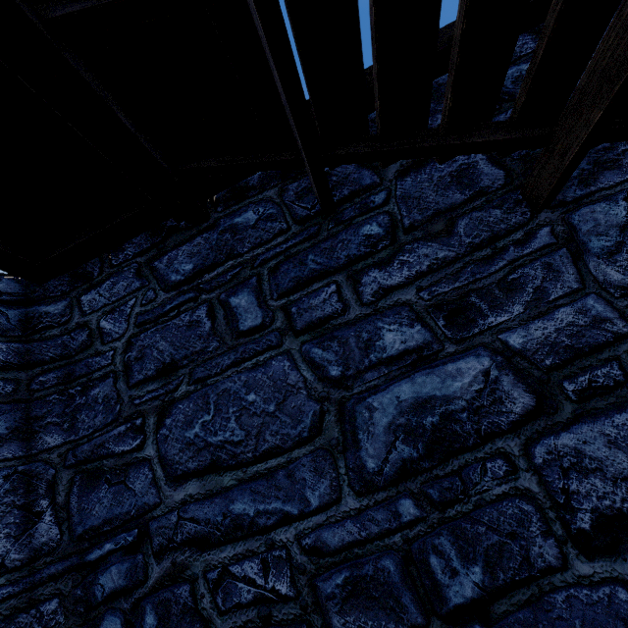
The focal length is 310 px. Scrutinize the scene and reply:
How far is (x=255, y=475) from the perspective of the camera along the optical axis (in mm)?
2051

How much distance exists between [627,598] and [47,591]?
330cm

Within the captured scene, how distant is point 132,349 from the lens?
8.54 feet

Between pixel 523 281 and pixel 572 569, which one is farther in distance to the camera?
pixel 523 281

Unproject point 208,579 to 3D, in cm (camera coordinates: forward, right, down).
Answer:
(192, -65, 162)

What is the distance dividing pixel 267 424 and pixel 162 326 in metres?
1.24

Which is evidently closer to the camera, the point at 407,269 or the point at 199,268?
the point at 407,269

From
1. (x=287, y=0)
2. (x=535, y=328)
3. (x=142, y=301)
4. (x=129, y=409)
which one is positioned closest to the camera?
(x=287, y=0)

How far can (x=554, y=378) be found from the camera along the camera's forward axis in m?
1.83

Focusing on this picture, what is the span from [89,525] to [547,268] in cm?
357

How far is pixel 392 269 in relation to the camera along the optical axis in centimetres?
229

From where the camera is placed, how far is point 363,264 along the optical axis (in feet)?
7.73

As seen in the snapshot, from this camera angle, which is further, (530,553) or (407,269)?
(407,269)

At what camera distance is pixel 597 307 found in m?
1.90

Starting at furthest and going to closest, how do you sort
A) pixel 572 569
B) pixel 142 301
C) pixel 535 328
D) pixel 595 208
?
pixel 142 301, pixel 595 208, pixel 535 328, pixel 572 569

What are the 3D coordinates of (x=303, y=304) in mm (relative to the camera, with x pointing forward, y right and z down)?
(2365, -78, -70)

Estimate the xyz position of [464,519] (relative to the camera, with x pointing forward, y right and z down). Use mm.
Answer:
(1718, 824, 1125)

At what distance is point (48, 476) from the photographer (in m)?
2.33

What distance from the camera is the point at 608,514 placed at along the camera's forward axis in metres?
1.58

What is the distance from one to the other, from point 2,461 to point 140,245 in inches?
76.4

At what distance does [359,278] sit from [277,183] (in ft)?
4.00

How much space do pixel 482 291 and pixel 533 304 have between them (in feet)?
0.99

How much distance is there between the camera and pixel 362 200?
254 centimetres
